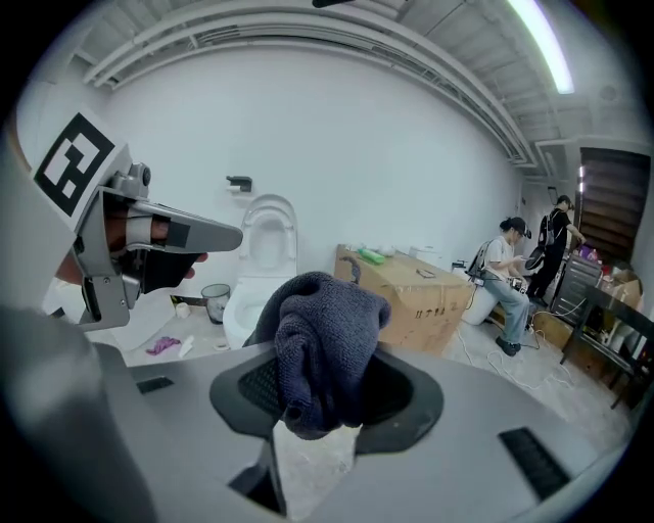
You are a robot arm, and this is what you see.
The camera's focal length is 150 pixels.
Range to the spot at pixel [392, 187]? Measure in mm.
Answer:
Around 1229 millimetres
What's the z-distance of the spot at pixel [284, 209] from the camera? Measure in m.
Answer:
Around 0.899 metres
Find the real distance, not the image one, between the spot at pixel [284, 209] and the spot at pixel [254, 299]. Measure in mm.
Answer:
Around 562 millimetres
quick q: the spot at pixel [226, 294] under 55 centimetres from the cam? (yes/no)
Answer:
No
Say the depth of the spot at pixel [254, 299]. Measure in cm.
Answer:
Around 83.3 centimetres
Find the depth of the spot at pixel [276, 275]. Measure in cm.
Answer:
Around 94.2 centimetres
